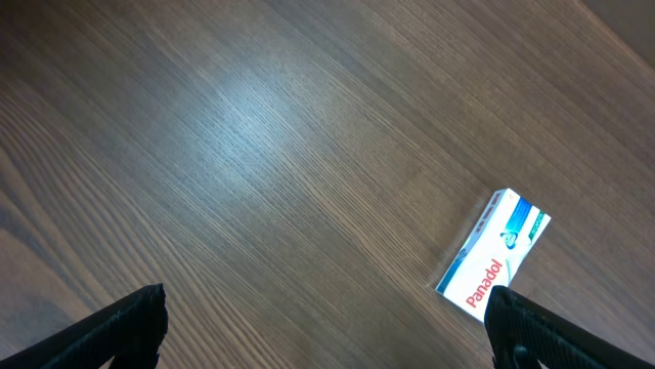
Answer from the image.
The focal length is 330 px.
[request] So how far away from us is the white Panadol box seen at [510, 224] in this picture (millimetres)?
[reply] Approximately 309 millimetres.
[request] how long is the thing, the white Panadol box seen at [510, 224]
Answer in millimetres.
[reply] Looks like 119 millimetres.
